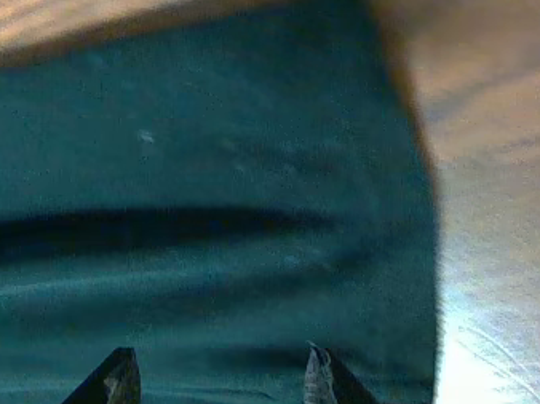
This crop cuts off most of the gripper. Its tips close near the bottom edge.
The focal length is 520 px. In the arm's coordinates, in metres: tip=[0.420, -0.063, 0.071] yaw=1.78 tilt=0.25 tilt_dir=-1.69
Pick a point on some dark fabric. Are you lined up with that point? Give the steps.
Dark fabric: pixel (152, 194)
Spot straight below the gripper: (281, 225)
Error right in the image ≈ -0.045 m
Error up in the image ≈ 0.006 m
Image right, in the arm's axes = (cos(yaw), sin(yaw)) = (cos(1.78), sin(1.78)) = (-0.208, 0.978)
Image up, in the arm's axes = (-sin(yaw), cos(yaw)) = (-0.978, -0.208)
Move = error right × image right + error up × image up = -0.045 × (-0.208, 0.978) + 0.006 × (-0.978, -0.208) = (0.003, -0.045) m
New position = tip + move = (0.420, -0.063) + (0.003, -0.045) = (0.423, -0.108) m
Length of the move = √(0.003² + (-0.045)²) = 0.045 m
Lined up (within 0.02 m)? 0.045 ≥ 0.02, so no
